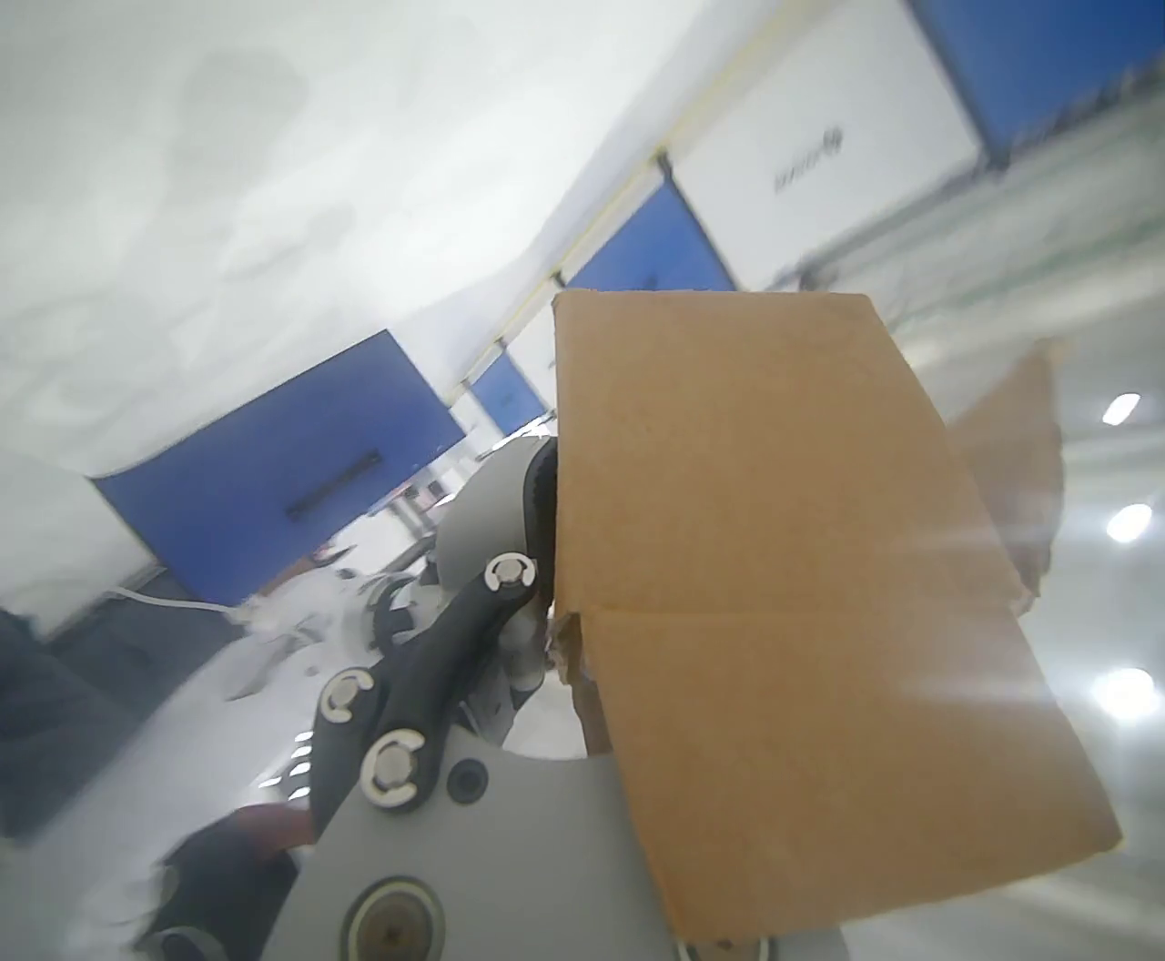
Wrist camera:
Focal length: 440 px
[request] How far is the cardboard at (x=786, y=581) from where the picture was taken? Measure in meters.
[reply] Approximately 0.068 m.
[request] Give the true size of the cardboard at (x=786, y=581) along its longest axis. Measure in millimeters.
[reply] around 113 mm
